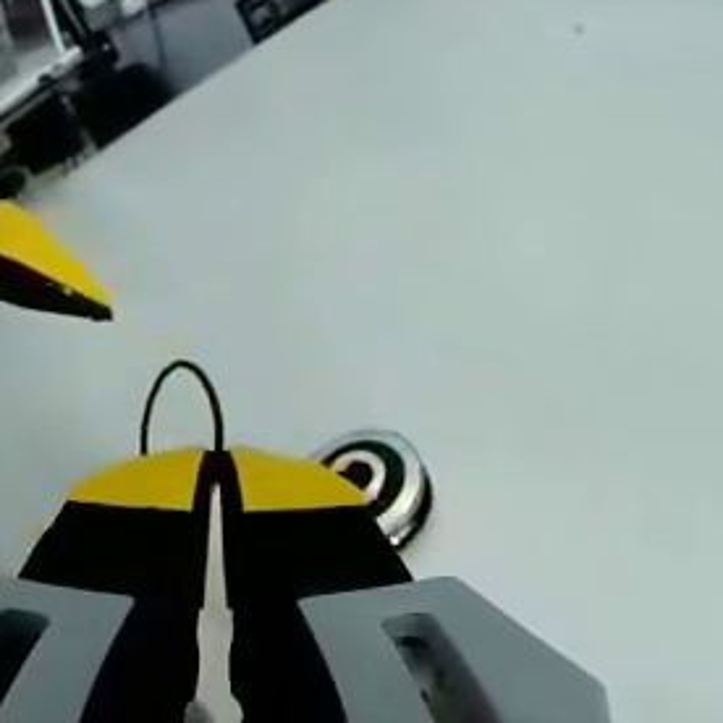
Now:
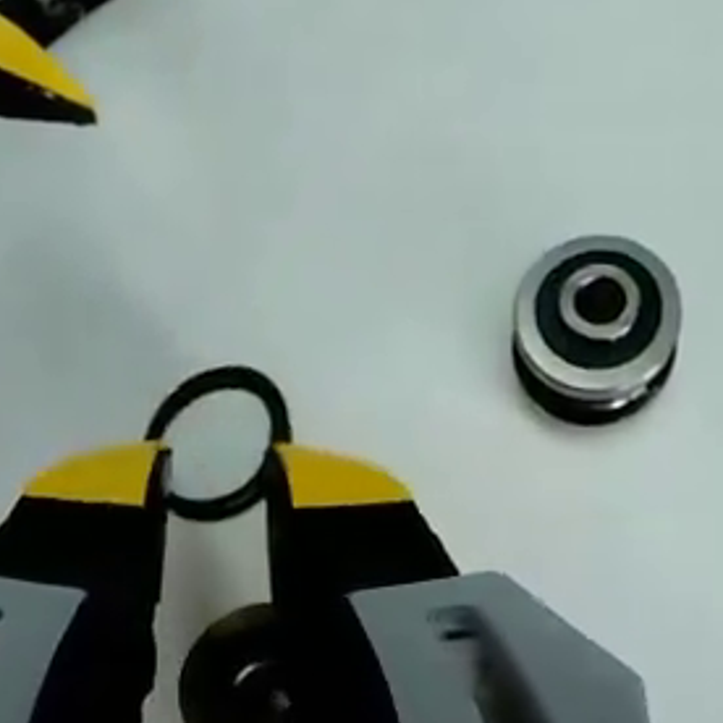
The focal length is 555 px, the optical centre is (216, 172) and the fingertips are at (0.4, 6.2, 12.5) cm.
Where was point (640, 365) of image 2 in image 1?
[398, 507]
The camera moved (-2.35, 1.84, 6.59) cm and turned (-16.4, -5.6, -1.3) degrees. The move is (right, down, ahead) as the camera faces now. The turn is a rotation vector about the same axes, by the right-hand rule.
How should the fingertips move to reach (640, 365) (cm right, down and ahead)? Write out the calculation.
In image 1: (398, 507)
Lens distortion: too large to triangulate
Estimated depth: about 8.5 cm
Right of the camera: about 8.8 cm
Down from the camera: about 4.0 cm
From the fingertips = (right, down, depth) - fingertips = (8.8, 4.0, 8.5) - (0.4, 6.2, 12.5) = (8.4, -2.2, -4.0) cm
Between the fingers? no
